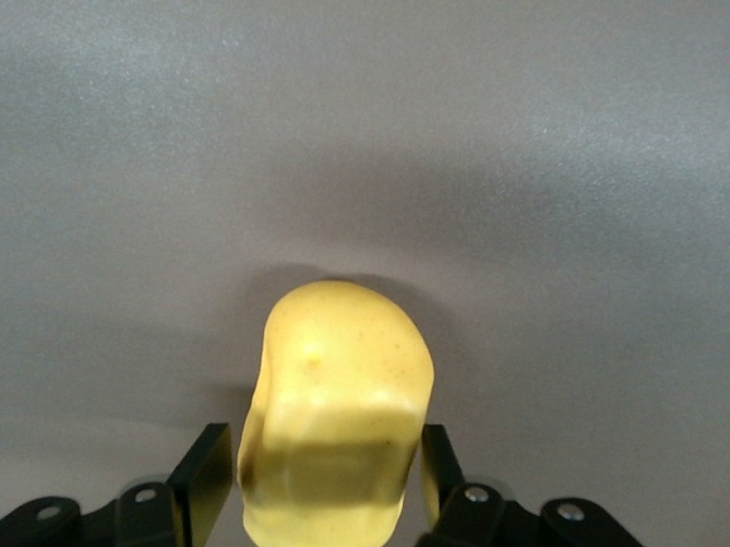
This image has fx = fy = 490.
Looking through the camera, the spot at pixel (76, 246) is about 157 millimetres away.
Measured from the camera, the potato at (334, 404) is 130 millimetres away.
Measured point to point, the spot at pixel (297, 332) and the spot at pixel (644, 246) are 115 millimetres apart.
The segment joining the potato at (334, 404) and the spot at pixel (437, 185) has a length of 74 millimetres.
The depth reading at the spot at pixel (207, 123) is 148 millimetres.
